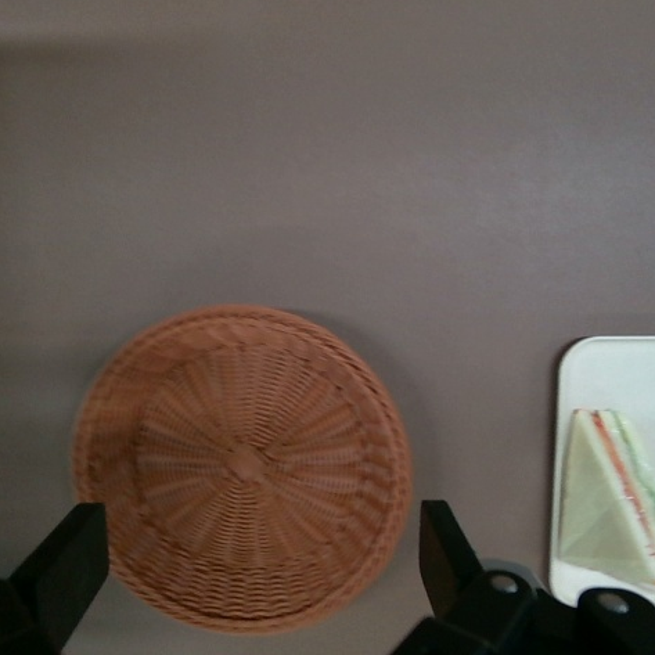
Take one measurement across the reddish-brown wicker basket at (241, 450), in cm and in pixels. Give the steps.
Physical span ≈ 29.1 cm
Edge pixels: (174, 317), (315, 621)
Span in the image = √((315 − 174)² + (621 − 317)²) = 335 px
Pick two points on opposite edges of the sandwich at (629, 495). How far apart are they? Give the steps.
Physical span ≈ 13.5 cm
Edge pixels: (625, 581), (633, 427)
Span in the image = √((633 − 625)² + (581 − 427)²) = 154 px
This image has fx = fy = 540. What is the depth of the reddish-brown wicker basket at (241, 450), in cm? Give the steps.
Distance from the camera = focal length × physical span / span in the image = 540 × 29.1 / 335 = 46.9 cm
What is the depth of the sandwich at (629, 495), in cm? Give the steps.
Distance from the camera = focal length × physical span / span in the image = 540 × 13.5 / 154 = 47.3 cm
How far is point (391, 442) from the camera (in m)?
0.45
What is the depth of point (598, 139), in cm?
46.7
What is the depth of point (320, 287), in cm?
49.2
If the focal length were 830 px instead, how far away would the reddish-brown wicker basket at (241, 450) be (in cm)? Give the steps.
Distance from the camera = focal length × physical span / span in the image = 830 × 29.1 / 335 = 72.1 cm
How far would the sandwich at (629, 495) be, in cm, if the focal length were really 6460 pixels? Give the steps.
Distance from the camera = focal length × physical span / span in the image = 6460 × 13.5 / 154 = 566.3 cm
